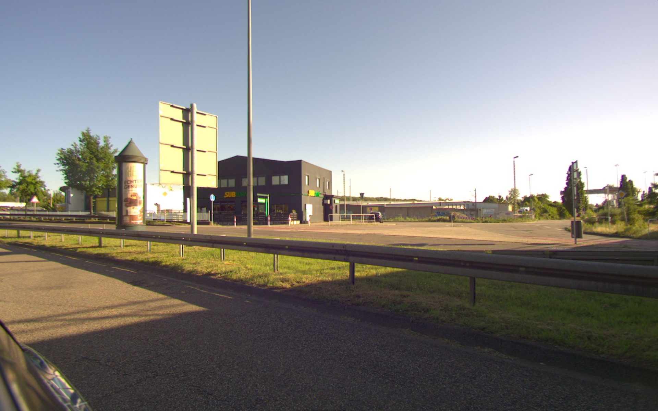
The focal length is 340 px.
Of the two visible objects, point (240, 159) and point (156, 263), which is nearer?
point (156, 263)

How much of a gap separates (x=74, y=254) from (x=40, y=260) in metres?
0.93

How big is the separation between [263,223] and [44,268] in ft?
94.6

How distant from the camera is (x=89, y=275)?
8.26m

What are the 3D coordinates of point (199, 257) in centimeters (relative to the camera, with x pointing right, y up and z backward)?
(-349, -147, -964)

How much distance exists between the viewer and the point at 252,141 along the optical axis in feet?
38.1

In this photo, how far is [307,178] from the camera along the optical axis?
42.2 meters

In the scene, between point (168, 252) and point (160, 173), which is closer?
point (168, 252)

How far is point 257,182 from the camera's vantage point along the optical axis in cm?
4242

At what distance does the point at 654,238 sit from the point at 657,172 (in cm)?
3169

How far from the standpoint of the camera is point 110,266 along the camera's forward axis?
32.2 ft

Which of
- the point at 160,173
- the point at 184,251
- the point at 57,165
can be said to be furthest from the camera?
the point at 57,165

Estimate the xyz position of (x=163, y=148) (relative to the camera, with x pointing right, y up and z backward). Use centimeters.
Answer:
(-600, 201, -1276)

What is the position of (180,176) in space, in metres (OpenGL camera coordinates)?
(-5.59, 1.05, -13.30)

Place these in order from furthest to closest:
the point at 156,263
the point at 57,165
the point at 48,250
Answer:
the point at 57,165
the point at 48,250
the point at 156,263

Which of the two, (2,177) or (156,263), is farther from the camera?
(2,177)

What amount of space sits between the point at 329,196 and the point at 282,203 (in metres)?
8.15

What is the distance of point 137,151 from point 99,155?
2288cm

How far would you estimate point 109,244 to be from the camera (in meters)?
14.5

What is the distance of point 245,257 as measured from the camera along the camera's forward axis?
32.5 feet

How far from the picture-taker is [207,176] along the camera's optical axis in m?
14.2

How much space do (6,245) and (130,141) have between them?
767cm

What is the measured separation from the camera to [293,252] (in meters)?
6.30
